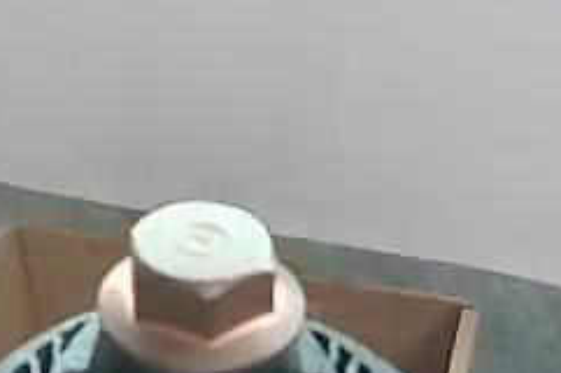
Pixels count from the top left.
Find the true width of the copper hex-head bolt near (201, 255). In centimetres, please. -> 1.5
